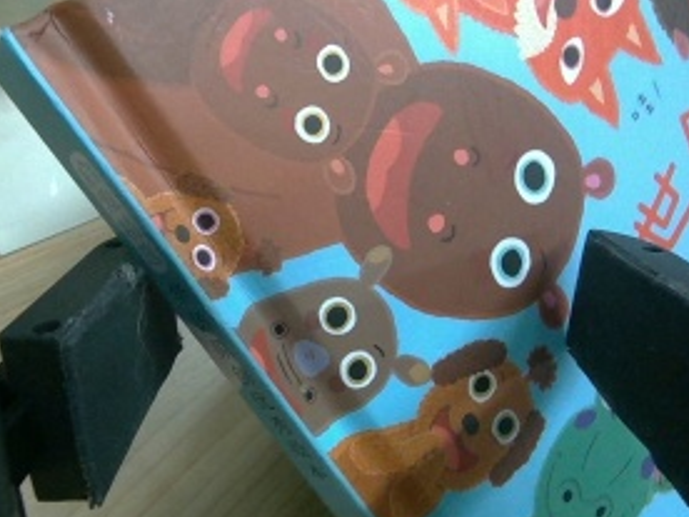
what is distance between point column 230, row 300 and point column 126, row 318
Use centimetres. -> 1.5 cm
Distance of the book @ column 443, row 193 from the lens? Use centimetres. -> 9.5 cm
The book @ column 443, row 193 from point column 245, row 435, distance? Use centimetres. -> 12.2 cm
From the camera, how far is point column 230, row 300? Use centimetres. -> 8.3 cm
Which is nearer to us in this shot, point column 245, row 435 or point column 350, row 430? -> point column 350, row 430
